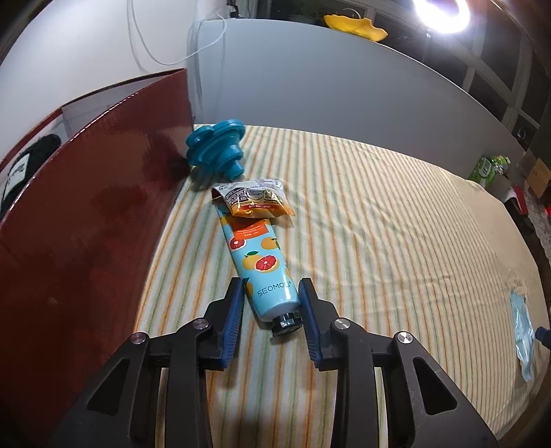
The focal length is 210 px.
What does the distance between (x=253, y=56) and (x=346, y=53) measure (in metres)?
0.254

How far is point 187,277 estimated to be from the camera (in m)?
0.128

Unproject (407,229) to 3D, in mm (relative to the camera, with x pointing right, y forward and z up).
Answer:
(129, 170, -1)

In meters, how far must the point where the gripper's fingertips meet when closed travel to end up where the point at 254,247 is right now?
0.025

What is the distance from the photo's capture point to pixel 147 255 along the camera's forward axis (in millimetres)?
126

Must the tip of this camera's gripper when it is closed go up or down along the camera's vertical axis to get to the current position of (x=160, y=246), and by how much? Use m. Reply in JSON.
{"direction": "up", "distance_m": 0.022}

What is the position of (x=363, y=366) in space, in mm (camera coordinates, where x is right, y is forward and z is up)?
(30, 54, -45)

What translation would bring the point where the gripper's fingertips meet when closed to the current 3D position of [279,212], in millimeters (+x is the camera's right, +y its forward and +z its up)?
(7, 20, 46)

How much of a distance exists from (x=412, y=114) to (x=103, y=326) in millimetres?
803

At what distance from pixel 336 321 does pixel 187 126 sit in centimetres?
19.2

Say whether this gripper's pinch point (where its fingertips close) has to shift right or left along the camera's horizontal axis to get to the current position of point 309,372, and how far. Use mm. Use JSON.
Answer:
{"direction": "right", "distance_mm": 22}

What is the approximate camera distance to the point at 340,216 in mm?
173

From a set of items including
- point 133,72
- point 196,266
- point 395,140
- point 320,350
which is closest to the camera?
point 320,350

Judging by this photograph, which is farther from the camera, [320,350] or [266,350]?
[266,350]

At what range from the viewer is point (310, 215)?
0.560 feet

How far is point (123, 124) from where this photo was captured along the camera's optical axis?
0.082 m

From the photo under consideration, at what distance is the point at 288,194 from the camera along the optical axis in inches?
7.24

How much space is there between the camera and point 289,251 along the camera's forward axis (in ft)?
0.483

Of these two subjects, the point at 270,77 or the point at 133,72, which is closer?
the point at 133,72

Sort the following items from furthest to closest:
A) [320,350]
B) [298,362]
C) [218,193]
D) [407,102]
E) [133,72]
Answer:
[407,102], [133,72], [218,193], [298,362], [320,350]

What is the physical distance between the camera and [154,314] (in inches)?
4.32

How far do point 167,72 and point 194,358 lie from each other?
8.22 inches

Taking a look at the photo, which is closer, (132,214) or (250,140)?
(132,214)

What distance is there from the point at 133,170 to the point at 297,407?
16.1 centimetres

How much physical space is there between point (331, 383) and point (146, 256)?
0.140 meters

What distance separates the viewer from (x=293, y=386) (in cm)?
9.1

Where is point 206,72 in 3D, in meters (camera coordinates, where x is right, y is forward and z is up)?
(-0.185, 0.472, 0.451)
